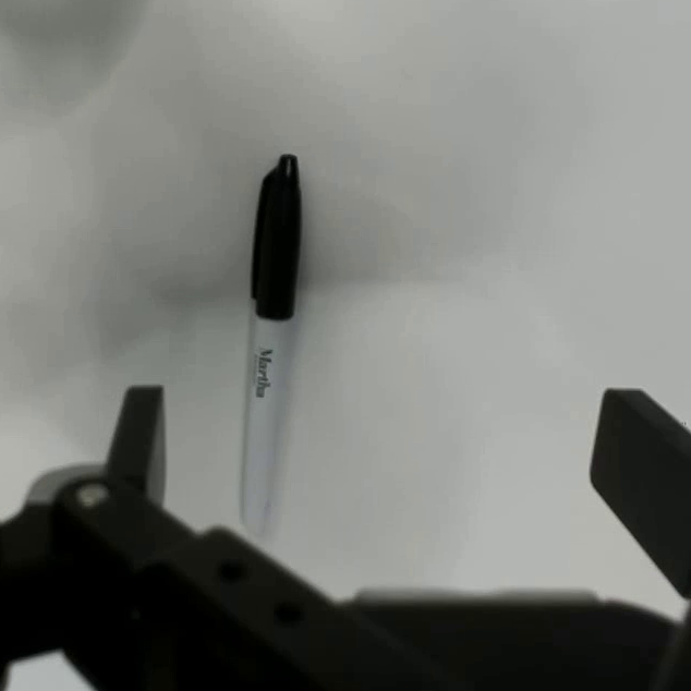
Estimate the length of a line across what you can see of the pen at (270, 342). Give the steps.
Real size ≈ 14.2 cm
Endpoints: (259, 534), (281, 157)
Size in the image = √((281 − 259)² + (534 − 157)²) = 378 px
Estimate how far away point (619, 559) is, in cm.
30.3
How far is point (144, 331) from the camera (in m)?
0.287
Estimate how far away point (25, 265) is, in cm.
28.3
